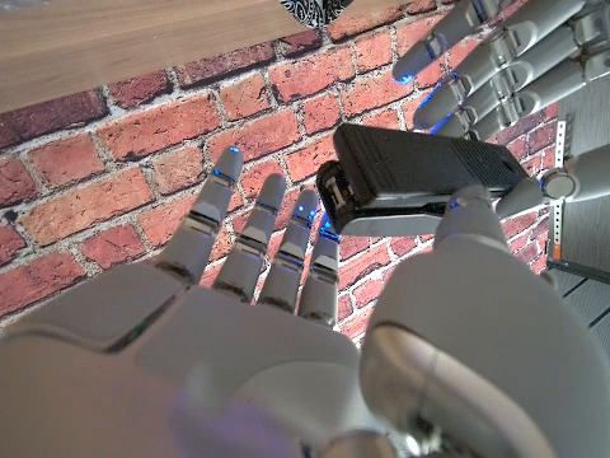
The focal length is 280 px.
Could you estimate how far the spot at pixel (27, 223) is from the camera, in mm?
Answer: About 429 millimeters.
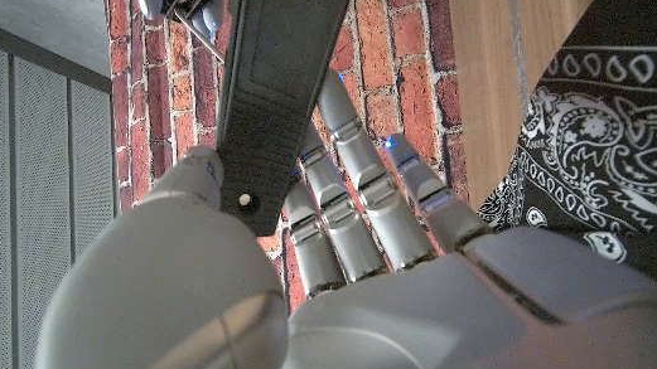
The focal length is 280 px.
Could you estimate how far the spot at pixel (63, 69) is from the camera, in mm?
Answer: About 1272 millimeters.
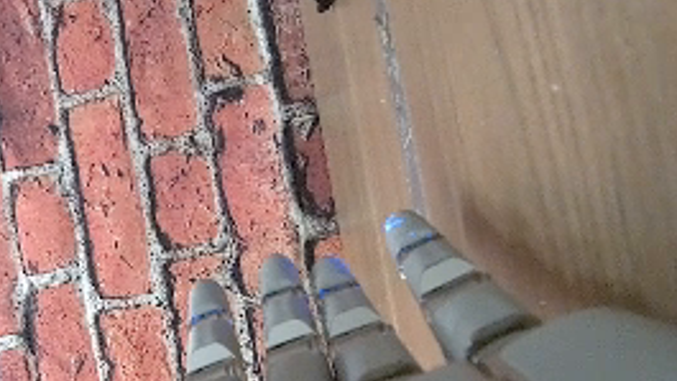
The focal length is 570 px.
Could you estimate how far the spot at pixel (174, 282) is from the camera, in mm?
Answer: About 504 millimeters.
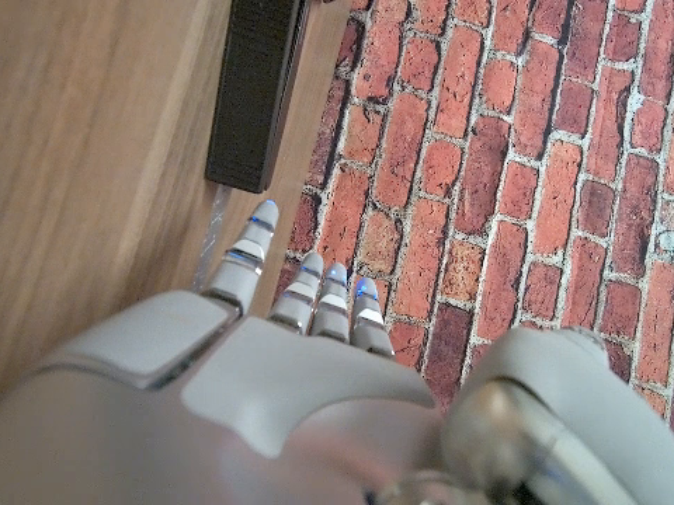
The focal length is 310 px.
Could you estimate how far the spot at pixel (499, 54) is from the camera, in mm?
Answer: About 521 millimeters.
